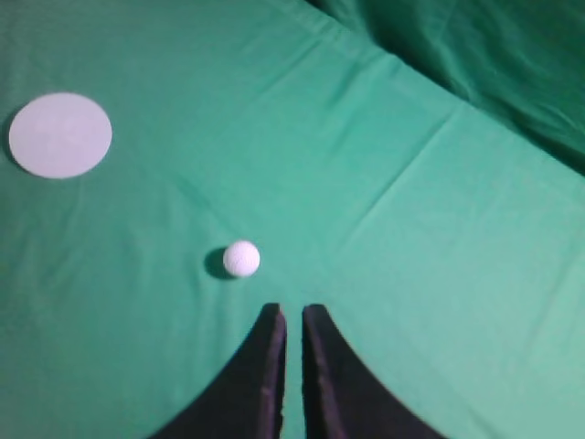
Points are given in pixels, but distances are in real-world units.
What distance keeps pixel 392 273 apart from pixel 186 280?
236 millimetres

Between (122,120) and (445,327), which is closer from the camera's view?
(445,327)

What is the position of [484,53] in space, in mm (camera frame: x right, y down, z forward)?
(257, -203, 610)

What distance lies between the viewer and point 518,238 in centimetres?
55.2

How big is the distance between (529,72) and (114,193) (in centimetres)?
54.8

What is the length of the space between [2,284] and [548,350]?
1.973 feet

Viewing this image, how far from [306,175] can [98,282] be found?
274 mm

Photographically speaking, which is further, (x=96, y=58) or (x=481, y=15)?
(x=96, y=58)

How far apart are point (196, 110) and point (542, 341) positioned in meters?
0.505

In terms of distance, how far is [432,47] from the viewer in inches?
25.67

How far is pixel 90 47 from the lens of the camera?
648mm

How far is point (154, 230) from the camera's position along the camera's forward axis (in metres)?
0.531

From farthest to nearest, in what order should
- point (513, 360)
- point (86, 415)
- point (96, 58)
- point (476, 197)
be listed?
point (96, 58), point (476, 197), point (513, 360), point (86, 415)

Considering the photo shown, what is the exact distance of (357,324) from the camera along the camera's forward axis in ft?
1.629

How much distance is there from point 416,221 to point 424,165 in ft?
0.275

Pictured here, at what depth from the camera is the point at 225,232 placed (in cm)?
53.5

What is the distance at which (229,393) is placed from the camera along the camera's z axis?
7.5cm

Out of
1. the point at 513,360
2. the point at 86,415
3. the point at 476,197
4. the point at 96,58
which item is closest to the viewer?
the point at 86,415

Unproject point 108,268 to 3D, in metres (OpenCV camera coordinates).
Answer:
(-0.210, 0.073, 0.508)

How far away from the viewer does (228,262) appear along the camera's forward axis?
19.12 inches

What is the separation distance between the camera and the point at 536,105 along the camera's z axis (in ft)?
2.011

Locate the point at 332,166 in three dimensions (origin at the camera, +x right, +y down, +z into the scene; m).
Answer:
(0.049, -0.048, 0.582)

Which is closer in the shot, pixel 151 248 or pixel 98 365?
pixel 98 365
